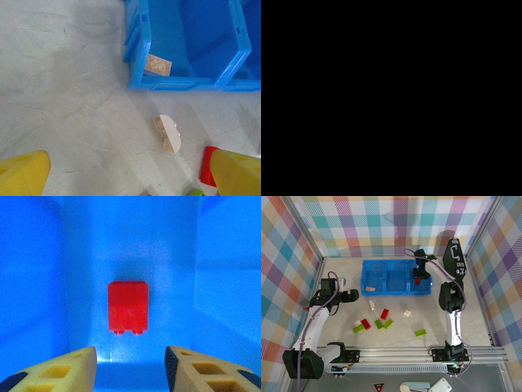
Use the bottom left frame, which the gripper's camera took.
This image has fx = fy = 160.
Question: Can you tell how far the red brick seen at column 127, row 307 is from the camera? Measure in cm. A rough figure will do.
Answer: 13 cm.

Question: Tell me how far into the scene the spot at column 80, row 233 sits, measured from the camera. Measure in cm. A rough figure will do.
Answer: About 14 cm from the camera.

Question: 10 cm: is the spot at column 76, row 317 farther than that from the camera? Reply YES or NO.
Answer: YES

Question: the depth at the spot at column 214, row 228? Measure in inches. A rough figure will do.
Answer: I'd estimate 5 in.

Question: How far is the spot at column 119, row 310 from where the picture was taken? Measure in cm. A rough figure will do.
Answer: 13 cm, roughly.

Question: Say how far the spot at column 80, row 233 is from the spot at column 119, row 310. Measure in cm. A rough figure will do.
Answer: Straight line: 8 cm.

